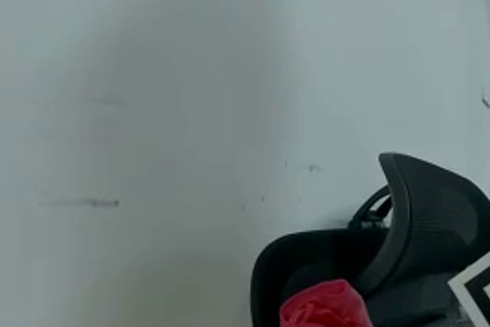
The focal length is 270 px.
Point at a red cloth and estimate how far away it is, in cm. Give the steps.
Location: (328, 313)
Endpoints: (285, 302), (370, 319)
Size in pixels = √((370 - 285)² + (319 - 302)²) = 87 px
True size ≈ 7.7 cm
Depth = focal length × true size / size in pixels = 270 × 7.7 / 87 = 23.9 cm
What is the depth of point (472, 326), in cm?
13.1
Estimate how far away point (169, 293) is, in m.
0.28
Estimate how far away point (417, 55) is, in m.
0.52
